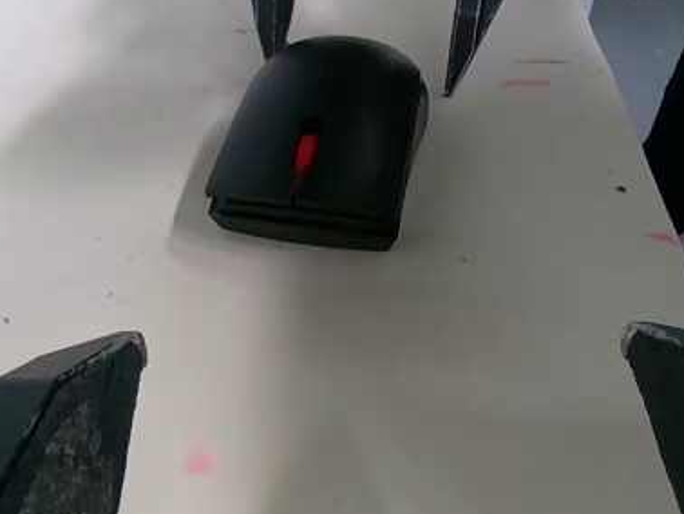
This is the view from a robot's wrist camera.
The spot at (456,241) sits twenty-two centimetres from the camera.
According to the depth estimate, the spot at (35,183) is twenty-four centimetres from the camera.
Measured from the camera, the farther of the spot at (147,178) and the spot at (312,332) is the spot at (147,178).
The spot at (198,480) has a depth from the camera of sixteen centimetres.
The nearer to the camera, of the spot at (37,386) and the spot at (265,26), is the spot at (37,386).
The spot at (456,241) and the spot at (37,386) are sixteen centimetres apart.
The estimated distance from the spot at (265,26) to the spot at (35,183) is ten centimetres.
